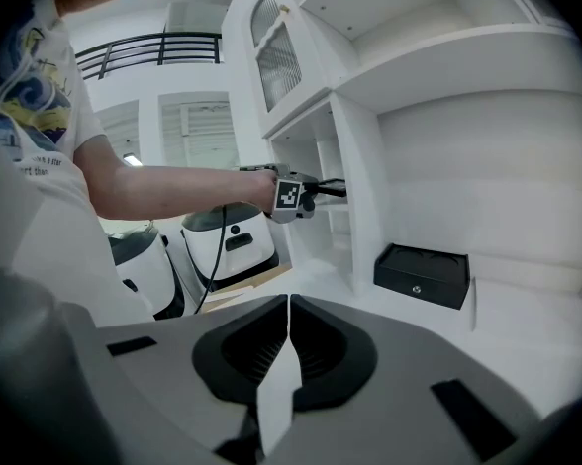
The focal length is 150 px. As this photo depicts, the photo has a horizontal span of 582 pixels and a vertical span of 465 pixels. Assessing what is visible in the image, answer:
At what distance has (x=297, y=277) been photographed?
0.518m

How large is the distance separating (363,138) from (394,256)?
1.091 ft

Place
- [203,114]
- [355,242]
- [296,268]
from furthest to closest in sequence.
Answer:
[203,114]
[296,268]
[355,242]

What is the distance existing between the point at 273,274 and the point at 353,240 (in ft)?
1.637

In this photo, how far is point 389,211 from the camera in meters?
0.409

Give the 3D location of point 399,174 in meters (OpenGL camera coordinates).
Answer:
(0.319, 0.168, -0.365)

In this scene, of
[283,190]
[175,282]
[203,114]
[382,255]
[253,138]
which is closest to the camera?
[283,190]

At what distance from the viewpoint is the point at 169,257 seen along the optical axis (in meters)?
0.754

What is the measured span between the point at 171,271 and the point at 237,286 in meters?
0.400

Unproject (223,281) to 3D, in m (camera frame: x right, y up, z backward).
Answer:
(-0.376, -0.275, -0.775)

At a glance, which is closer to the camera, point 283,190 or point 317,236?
point 283,190

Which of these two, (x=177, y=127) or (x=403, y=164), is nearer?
(x=403, y=164)

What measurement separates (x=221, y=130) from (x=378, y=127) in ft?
10.005

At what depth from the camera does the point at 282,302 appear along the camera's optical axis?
9.9cm

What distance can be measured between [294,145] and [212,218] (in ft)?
1.791

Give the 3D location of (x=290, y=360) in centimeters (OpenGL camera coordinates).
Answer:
(-0.1, -25.1, -24.3)

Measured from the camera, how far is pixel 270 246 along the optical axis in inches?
37.79

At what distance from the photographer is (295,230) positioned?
1.779ft

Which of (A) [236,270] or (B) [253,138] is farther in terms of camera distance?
(B) [253,138]

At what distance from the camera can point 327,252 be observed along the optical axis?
633 mm

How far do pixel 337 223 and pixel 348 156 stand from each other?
0.409 meters

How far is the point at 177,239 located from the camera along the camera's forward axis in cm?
111.6

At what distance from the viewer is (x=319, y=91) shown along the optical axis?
0.229 metres
